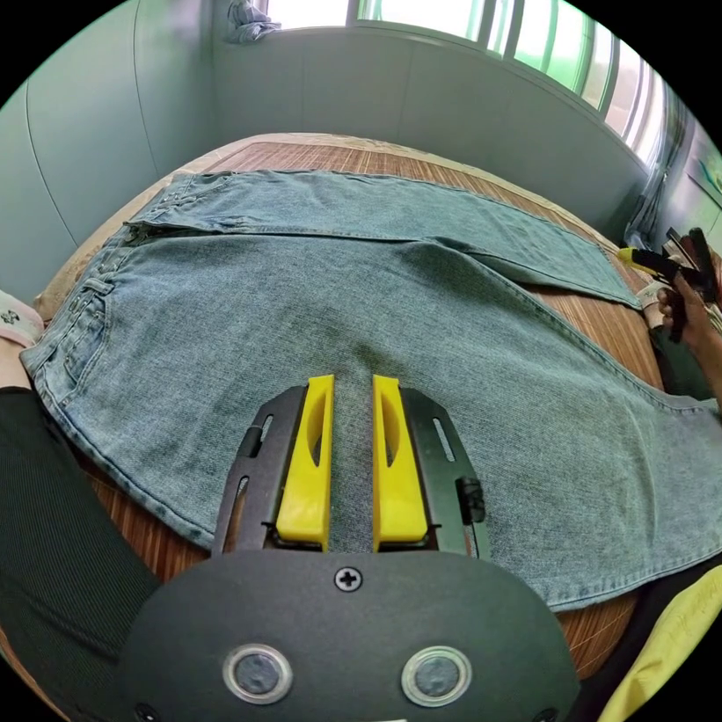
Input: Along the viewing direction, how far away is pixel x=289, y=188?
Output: 34.1 cm
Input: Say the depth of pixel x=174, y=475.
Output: 12.4 cm
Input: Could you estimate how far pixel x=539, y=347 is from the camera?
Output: 21.9 cm
